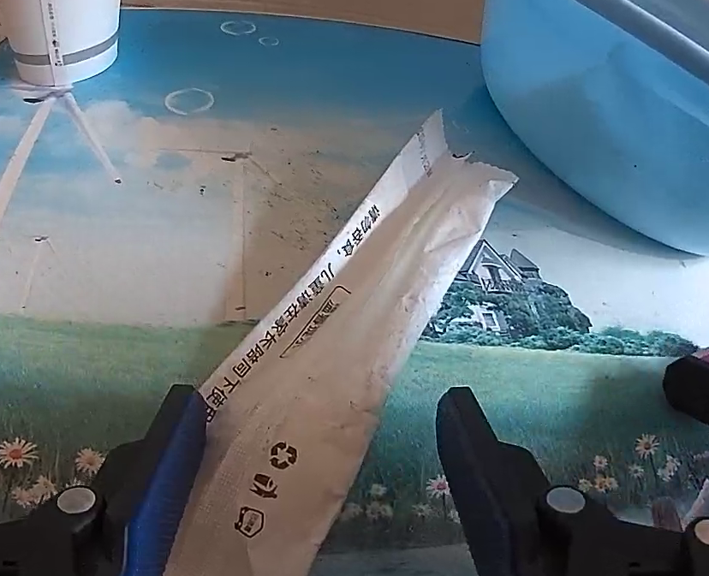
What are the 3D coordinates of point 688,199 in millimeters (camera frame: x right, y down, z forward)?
(131, -32, 174)

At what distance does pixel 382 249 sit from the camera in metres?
0.162

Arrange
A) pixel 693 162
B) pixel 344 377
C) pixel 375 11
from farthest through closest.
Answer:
pixel 375 11 → pixel 693 162 → pixel 344 377

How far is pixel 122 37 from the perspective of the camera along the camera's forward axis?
0.232m

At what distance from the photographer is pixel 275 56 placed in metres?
0.242

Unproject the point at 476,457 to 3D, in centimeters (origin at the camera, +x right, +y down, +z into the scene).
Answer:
(2.3, 3.1, 9.2)

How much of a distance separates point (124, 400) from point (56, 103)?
144mm

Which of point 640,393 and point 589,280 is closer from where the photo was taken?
point 640,393

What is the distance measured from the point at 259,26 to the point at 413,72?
8.9cm

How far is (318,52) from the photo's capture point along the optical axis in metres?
0.253

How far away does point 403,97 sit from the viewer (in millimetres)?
239

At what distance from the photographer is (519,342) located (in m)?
0.162

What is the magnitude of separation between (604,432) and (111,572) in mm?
141

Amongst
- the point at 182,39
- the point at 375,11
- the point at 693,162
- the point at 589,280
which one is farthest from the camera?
the point at 375,11

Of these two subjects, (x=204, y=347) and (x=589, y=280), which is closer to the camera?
(x=204, y=347)

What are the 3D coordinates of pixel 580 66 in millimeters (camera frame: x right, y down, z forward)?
(84, -79, 168)

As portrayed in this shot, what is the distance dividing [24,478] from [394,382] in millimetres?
101

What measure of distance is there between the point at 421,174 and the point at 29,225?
140mm

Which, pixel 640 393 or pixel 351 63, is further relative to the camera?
pixel 351 63

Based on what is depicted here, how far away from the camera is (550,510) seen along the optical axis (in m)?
0.075

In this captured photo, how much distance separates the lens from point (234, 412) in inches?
4.83

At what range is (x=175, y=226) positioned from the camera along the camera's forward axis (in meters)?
0.162

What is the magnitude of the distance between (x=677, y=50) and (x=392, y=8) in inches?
24.54
